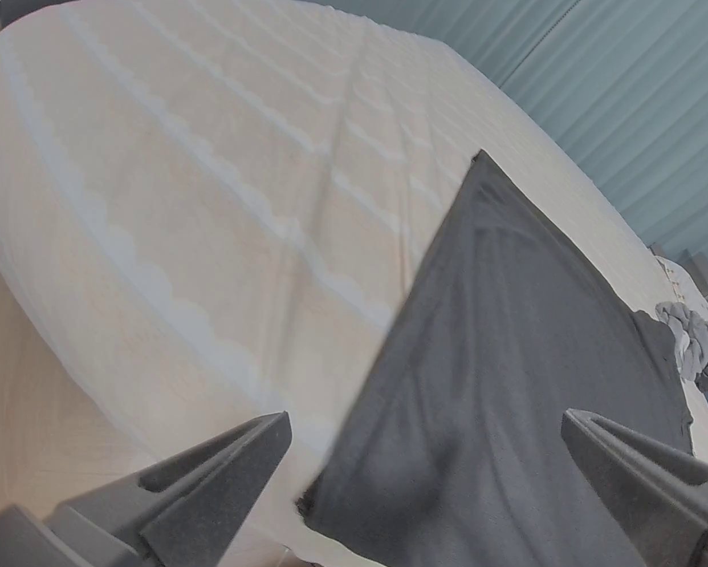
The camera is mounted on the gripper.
How far does the point at <673, 339> lie from the point of view of this shot? A rough figure will do.
Answer:
I'd say 0.37 m.
How do the point at <519, 124> and the point at <283, 115> compare, which is closer to the camera?
Answer:
The point at <283, 115>, it seems.
How much farther than the point at <158, 347> is the point at <324, 340> from the camera? A rough figure will do.
Answer:
By about 0.03 m.
